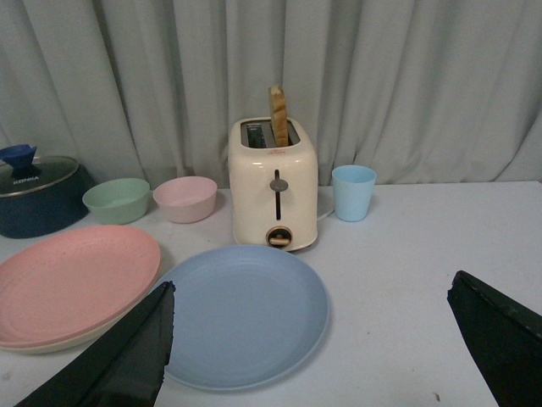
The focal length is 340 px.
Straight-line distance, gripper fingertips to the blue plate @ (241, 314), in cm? 34.9
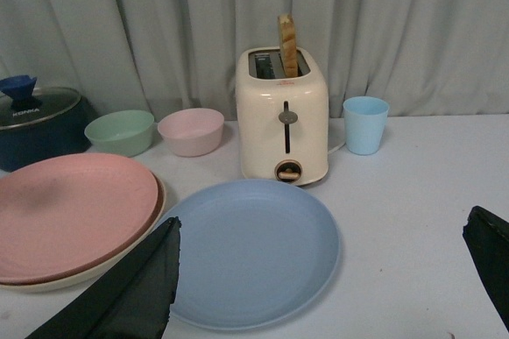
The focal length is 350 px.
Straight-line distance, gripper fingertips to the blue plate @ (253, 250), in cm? 34.6
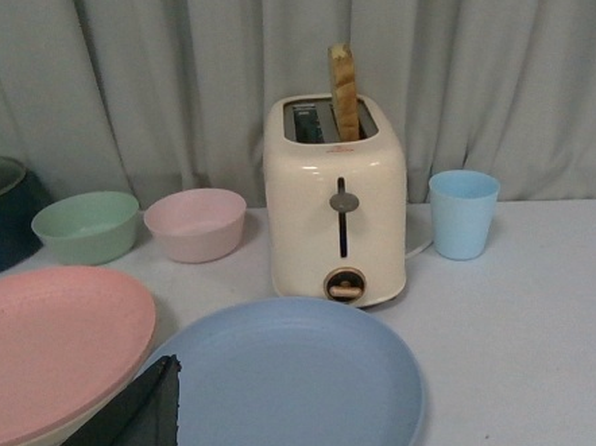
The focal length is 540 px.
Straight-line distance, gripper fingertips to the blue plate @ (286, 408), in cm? 34.8
